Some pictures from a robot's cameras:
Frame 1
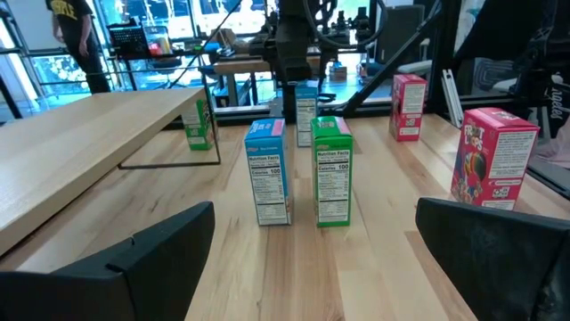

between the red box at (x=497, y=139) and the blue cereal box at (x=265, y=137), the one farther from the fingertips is the red box.
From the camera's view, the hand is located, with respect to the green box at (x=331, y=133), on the left.
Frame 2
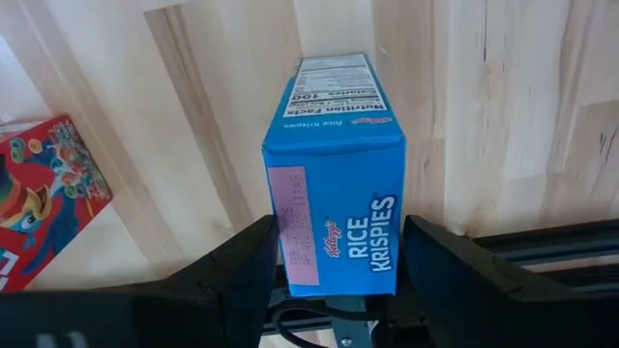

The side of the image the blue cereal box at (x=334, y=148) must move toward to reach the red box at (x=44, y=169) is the left.
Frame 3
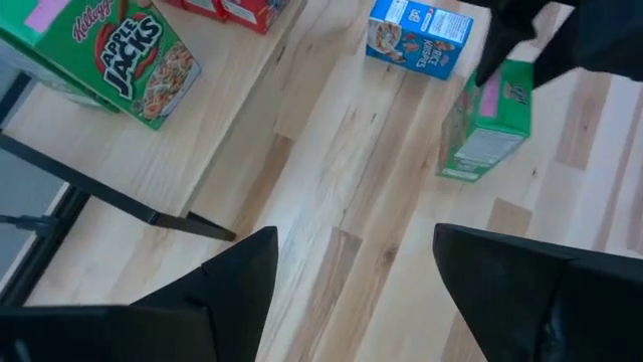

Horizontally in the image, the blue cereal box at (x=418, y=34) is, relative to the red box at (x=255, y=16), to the right.
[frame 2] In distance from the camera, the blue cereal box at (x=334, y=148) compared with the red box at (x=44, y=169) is closer.
